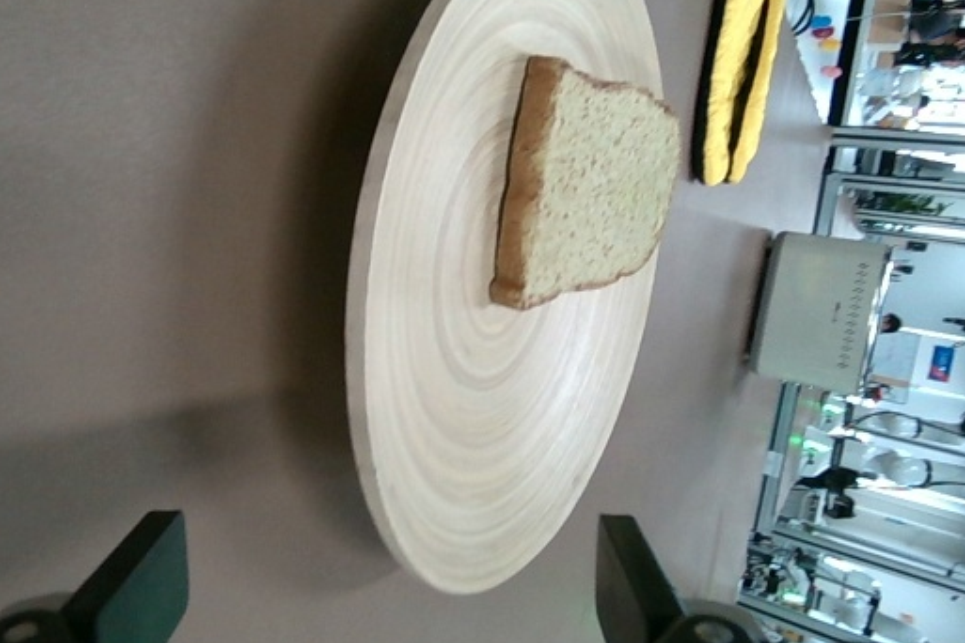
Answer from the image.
- Hey, is the plate @ 482,403 at most 37 centimeters away from the gripper's fingertips if you measure in a straight line?
- Yep
- What is the camera-frame offset (left/right, up/down, forward/back) of the bread @ 595,145 relative to the plate @ 482,403? A rough figure will do.
- Right by 6 centimeters, then up by 13 centimeters, then forward by 1 centimeter
